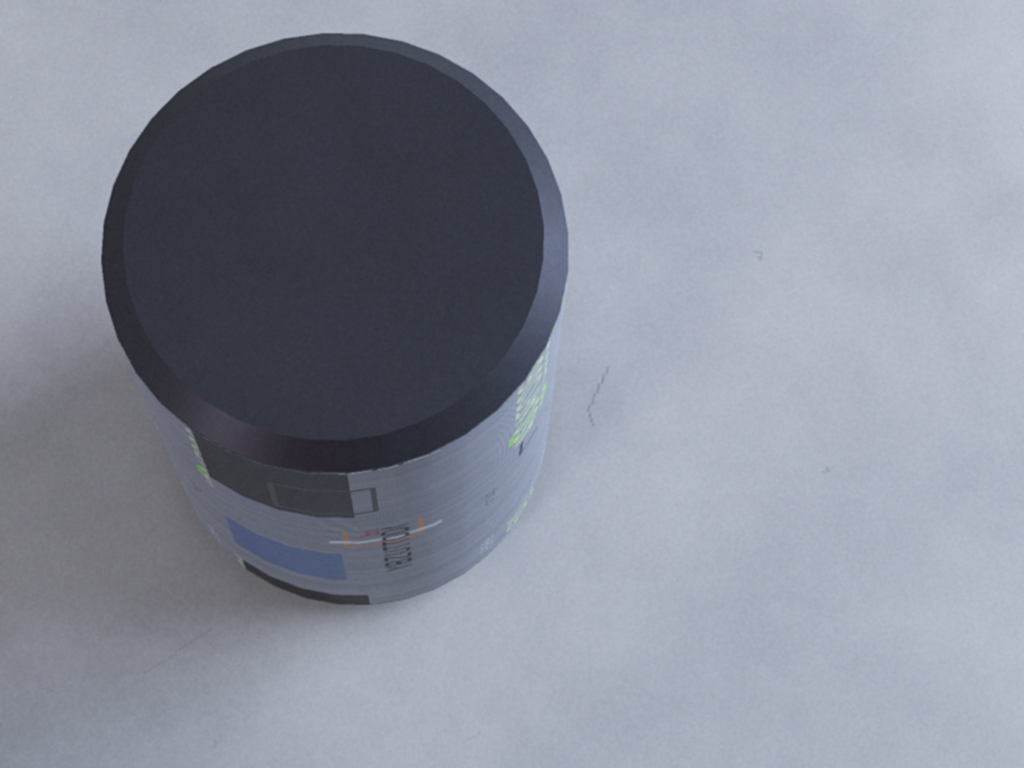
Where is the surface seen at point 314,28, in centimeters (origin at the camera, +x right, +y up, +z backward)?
(-4.2, 7.5, -51.0)

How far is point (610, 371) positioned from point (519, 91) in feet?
0.21

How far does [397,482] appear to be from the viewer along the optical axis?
384mm

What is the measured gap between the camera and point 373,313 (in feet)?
1.24

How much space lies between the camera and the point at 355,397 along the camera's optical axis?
372 mm

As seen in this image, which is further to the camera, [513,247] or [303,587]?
[303,587]

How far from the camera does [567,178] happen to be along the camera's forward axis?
1.645ft

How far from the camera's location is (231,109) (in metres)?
0.39

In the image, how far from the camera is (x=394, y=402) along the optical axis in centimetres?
37.2

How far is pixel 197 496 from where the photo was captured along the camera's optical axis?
0.44 meters

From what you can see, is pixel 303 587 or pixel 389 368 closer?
pixel 389 368

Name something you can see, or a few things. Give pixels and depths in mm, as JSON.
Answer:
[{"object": "can", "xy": [343, 310], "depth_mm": 376}]

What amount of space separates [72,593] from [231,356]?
0.12m

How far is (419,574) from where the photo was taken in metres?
0.45

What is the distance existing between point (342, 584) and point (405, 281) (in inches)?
3.65

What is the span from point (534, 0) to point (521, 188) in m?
0.14

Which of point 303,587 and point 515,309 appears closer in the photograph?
point 515,309

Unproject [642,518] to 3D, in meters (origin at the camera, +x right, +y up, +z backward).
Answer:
(0.026, -0.027, -0.481)
